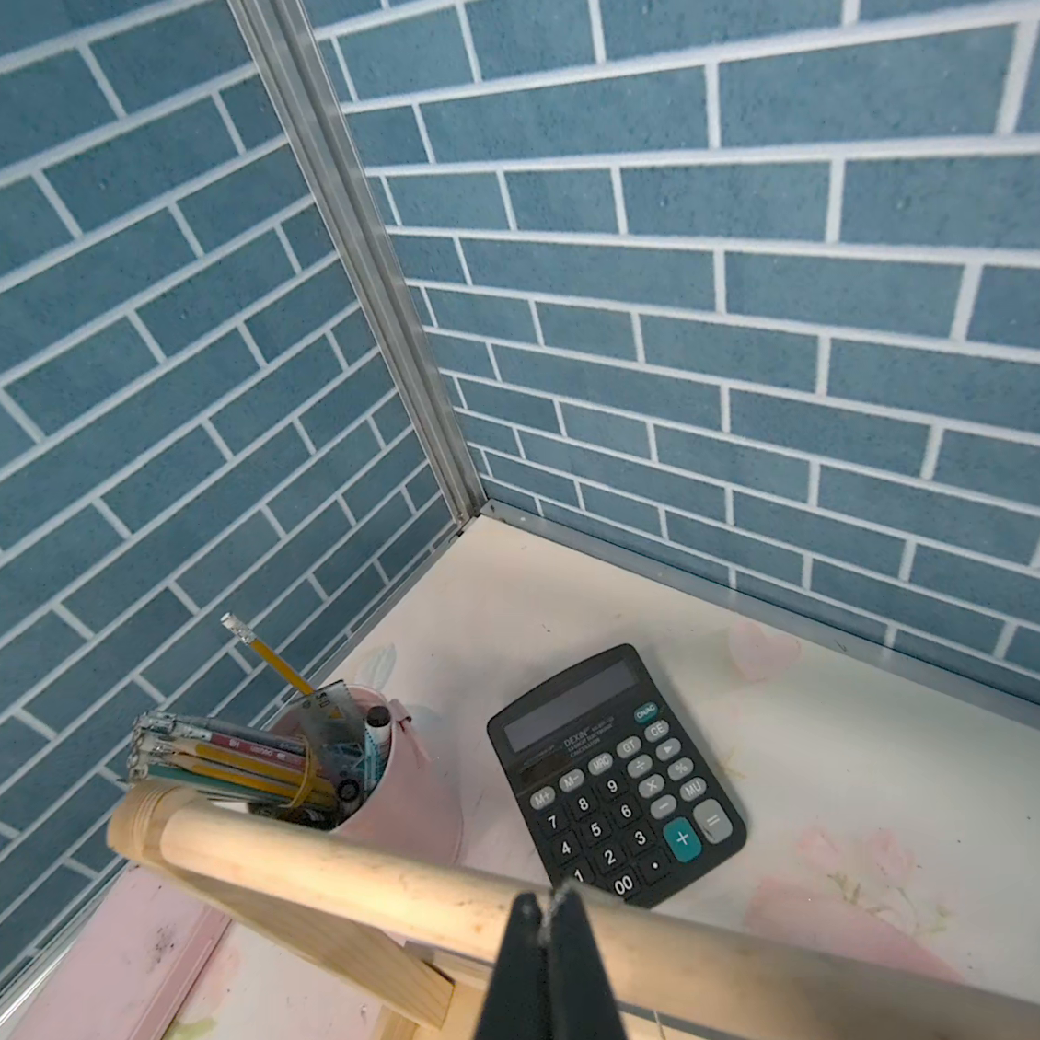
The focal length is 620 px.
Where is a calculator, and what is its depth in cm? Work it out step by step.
Position in the image: (625, 805)
Endpoints: (531, 835), (692, 737)
Size in the image = sqrt((692 - 531)^2 + (835 - 737)^2) = 188 px
True size: about 12.1 cm
Depth = focal length * true size / size in the image = 620 * 12.1 / 188 = 39.9 cm
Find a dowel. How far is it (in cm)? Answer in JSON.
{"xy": [938, 1035], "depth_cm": 11.5}
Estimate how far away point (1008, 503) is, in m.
0.33
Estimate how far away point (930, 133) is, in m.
0.26
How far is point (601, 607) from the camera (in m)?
0.53
